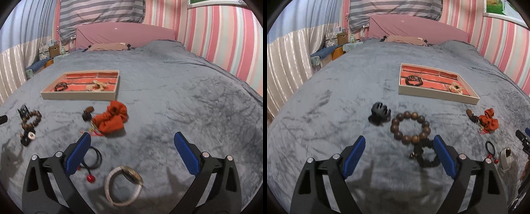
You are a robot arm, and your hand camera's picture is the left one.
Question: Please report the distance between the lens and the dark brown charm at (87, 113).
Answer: about 261 mm

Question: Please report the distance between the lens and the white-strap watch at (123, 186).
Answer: about 140 mm

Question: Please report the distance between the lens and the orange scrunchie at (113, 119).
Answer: about 222 mm

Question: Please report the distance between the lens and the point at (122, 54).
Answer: about 1098 mm

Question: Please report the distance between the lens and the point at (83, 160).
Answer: about 169 mm

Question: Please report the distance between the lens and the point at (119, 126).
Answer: about 214 mm

